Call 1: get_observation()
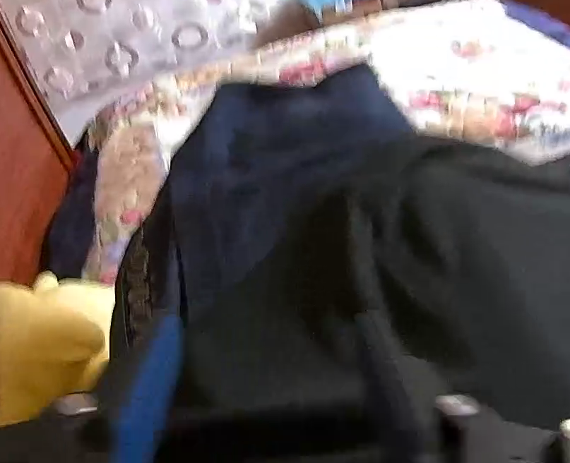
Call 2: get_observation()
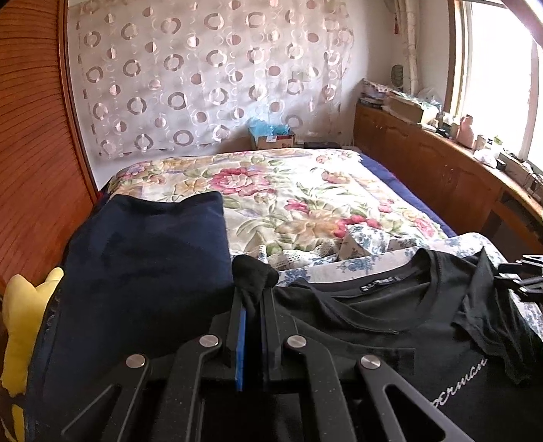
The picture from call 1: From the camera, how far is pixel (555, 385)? 13.4 cm
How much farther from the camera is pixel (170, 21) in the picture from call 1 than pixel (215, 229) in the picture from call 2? 150.3 cm
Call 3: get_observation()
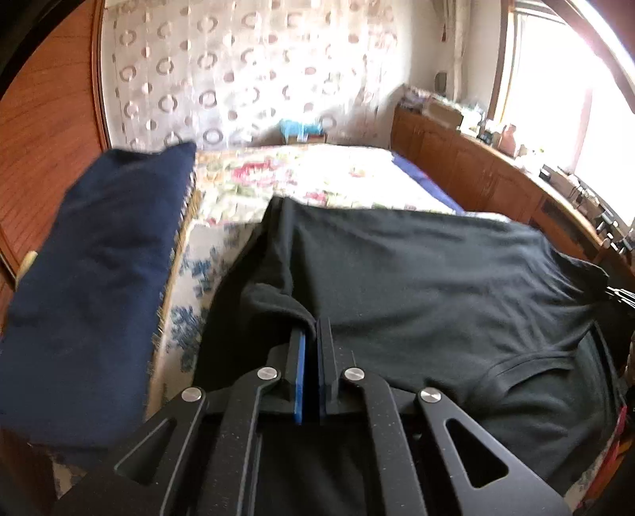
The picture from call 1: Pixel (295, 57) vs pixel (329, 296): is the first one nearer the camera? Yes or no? No
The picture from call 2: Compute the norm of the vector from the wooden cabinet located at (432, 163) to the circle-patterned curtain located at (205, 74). 173.2 cm
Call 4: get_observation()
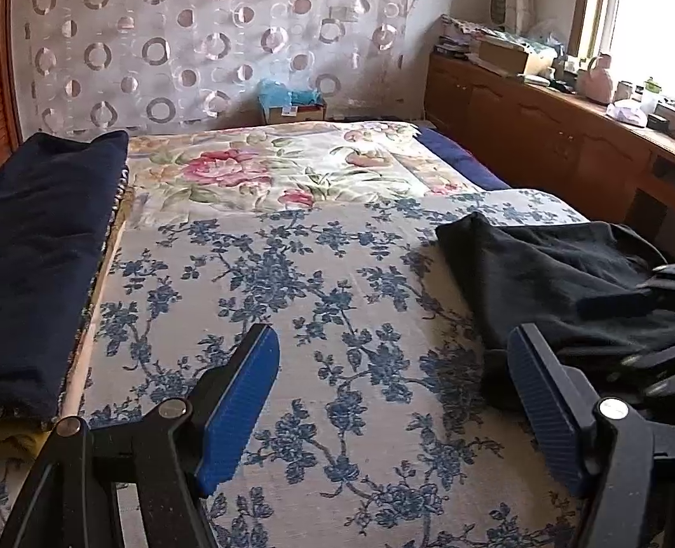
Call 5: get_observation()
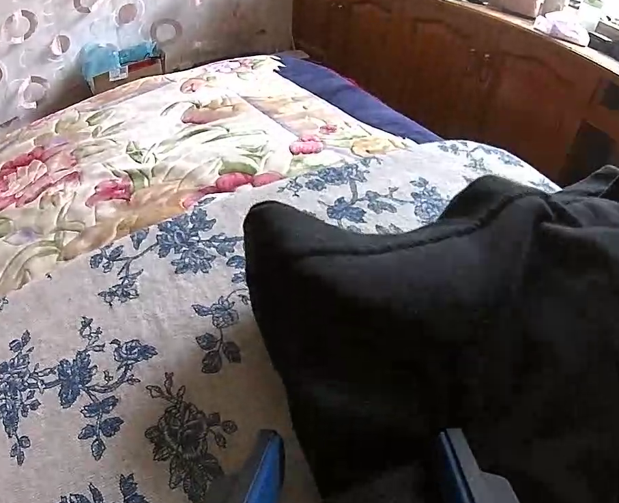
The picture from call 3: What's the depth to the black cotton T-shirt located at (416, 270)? 22.0 cm
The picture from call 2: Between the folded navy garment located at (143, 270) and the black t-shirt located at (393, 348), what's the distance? 23.8 cm
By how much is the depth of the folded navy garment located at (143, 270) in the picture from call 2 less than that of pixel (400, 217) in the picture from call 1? 4.3 cm
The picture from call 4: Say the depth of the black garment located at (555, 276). 29.5 cm
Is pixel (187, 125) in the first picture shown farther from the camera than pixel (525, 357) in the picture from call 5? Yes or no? Yes
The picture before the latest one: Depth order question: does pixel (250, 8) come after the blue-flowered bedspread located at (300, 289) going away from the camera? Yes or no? Yes
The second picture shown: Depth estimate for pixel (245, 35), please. 138.5 cm
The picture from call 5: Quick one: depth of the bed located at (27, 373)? 14.3 cm
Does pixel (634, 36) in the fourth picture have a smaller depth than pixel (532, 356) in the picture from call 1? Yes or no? No
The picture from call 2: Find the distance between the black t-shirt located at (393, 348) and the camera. 18.8 cm
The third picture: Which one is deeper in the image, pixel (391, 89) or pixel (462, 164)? Pixel (391, 89)
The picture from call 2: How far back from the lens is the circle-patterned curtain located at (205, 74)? 148.6 cm
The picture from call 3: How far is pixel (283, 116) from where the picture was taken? 164.8 cm
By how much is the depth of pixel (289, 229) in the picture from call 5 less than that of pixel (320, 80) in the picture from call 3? 135.8 cm
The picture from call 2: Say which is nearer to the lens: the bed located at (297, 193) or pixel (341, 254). Pixel (341, 254)
